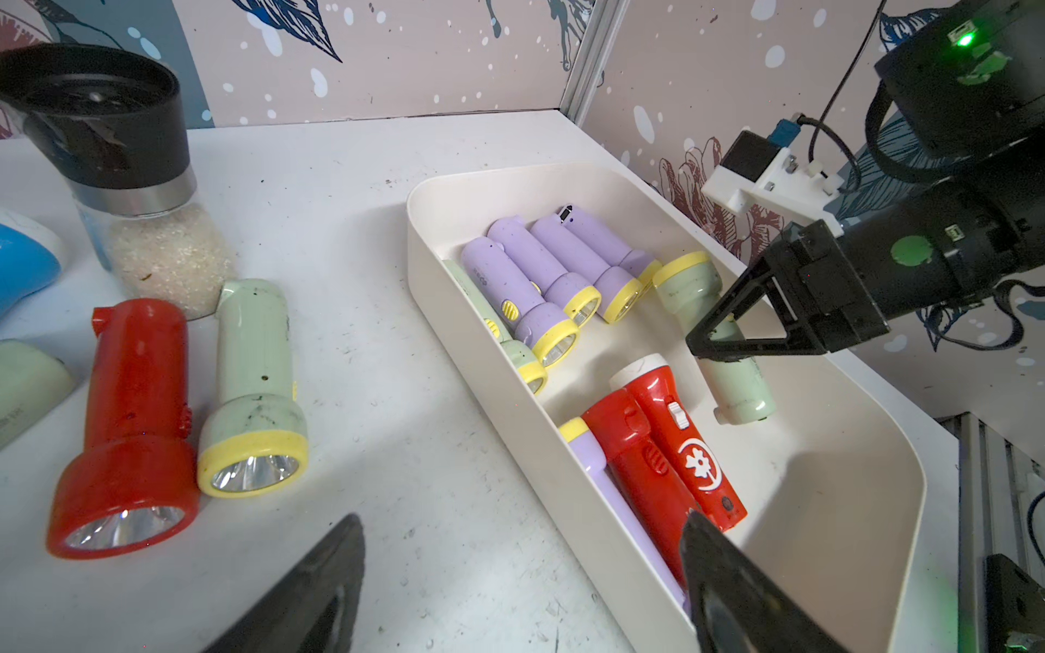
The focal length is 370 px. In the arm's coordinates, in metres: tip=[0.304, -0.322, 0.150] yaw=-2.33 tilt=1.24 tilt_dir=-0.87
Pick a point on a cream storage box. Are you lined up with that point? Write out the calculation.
Cream storage box: pixel (509, 430)
Where the gripper would land if lowered vertically: (441, 607)
Gap right in the picture ≈ 0.026 m
Gap up in the picture ≈ 0.084 m
Picture right, in the arm's axes = (cos(yaw), sin(yaw)) = (cos(-2.33), sin(-2.33)) = (-0.688, -0.725)
Picture up, in the arm's axes = (-sin(yaw), cos(yaw)) = (0.725, -0.688)
Move = gap right × picture right + gap up × picture up = 0.026 × (-0.688, -0.725) + 0.084 × (0.725, -0.688) = (0.043, -0.077) m
New position = tip + move = (0.304, -0.322) + (0.043, -0.077) = (0.347, -0.399) m
Length of the move = √(0.043² + (-0.077)²) = 0.088 m
Lined up (within 0.02 m)? 0.088 ≥ 0.02, so no
